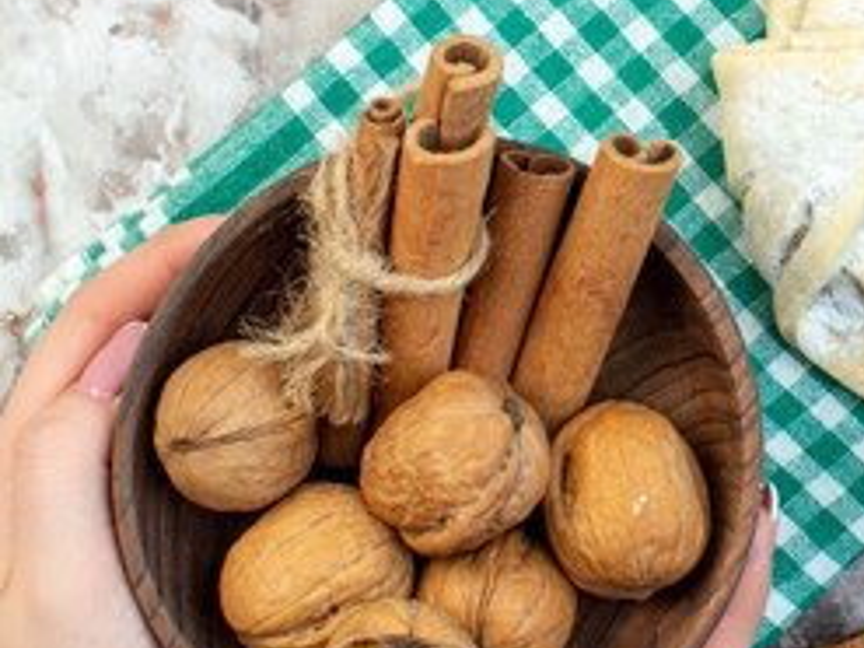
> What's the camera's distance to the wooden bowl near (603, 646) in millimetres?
729 mm
